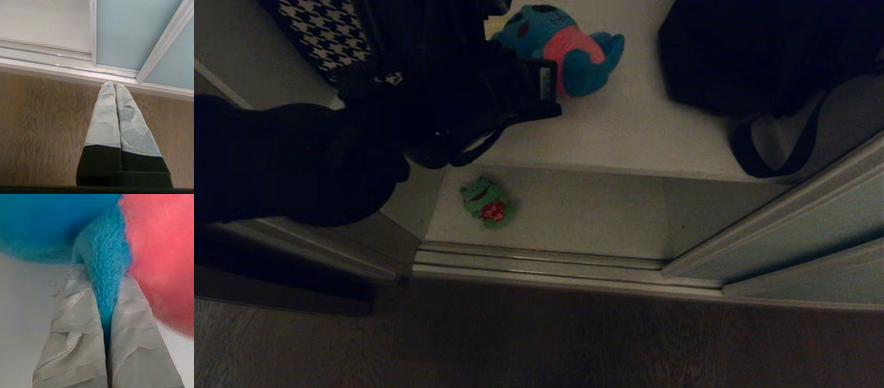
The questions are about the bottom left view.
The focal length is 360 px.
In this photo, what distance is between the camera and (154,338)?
0.101 meters

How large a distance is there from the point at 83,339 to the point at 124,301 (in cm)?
2.1

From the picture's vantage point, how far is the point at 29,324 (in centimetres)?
22.8

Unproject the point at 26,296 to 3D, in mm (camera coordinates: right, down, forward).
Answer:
(-47, 4, 236)

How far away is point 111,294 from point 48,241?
3.1 cm

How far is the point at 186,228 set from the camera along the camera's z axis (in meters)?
0.119

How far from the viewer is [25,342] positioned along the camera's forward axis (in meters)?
0.222

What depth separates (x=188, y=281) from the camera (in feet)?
0.398

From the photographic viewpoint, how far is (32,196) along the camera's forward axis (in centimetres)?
11.7

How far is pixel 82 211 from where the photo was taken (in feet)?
0.391

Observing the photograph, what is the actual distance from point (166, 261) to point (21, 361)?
0.425 feet

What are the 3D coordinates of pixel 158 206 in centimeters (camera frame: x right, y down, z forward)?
(1.9, -2.7, 11.9)

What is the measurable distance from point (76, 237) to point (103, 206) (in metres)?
0.013

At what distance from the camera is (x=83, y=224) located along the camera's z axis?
0.121 m

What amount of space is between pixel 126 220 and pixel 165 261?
1.8 cm

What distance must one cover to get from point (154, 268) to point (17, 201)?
0.165 feet

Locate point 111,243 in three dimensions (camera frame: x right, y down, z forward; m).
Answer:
(0.004, -0.015, 0.114)

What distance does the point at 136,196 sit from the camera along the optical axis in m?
0.120
